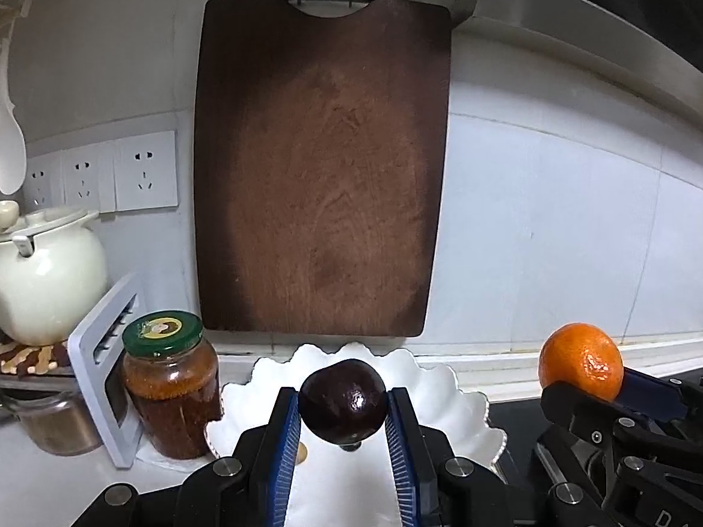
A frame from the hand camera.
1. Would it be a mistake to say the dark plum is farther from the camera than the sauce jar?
yes
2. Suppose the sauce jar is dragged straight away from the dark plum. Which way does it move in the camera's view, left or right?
left
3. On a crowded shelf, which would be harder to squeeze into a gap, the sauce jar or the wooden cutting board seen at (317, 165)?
the wooden cutting board
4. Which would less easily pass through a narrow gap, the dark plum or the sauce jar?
the sauce jar
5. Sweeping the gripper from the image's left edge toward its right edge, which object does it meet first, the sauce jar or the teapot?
the teapot
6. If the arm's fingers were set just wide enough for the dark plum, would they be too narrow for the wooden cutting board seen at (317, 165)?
yes
